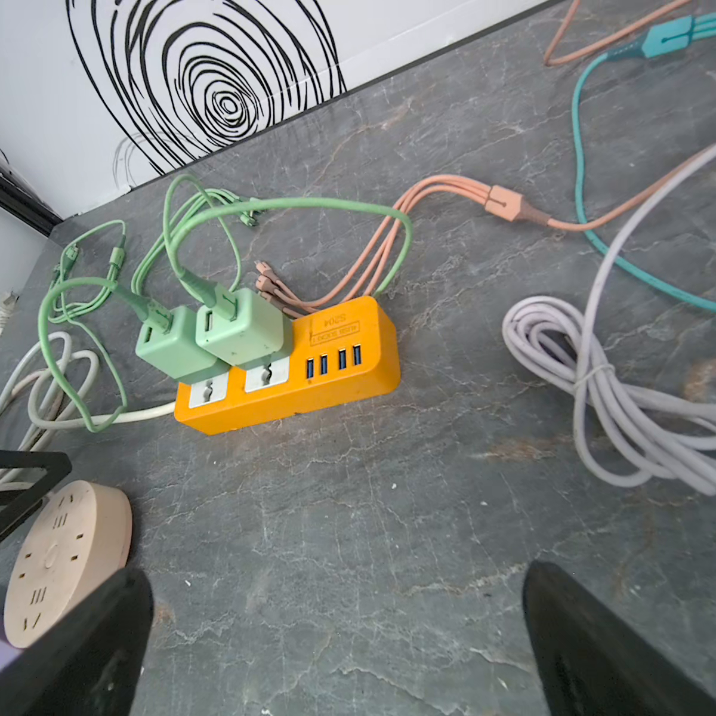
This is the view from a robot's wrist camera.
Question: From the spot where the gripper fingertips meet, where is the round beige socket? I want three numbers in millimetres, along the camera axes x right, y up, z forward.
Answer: (-180, -74, 184)

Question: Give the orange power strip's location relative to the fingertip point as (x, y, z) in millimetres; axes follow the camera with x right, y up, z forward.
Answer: (5, 44, 137)

